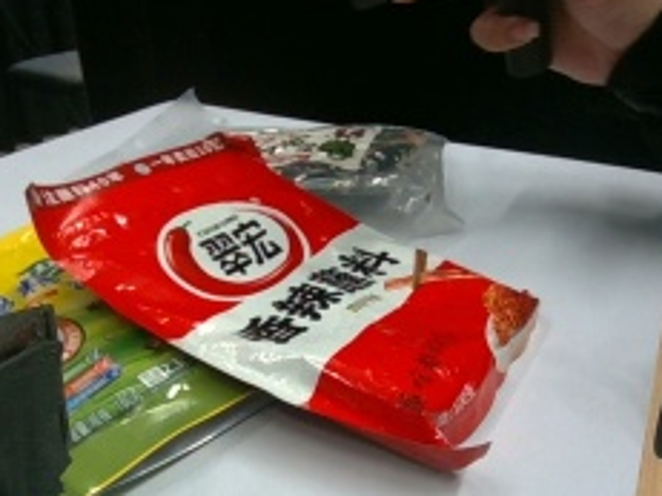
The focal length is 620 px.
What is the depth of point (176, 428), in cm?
22.2
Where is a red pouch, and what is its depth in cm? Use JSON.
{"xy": [299, 313], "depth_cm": 26.7}
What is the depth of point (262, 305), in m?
0.27
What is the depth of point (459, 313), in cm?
26.8
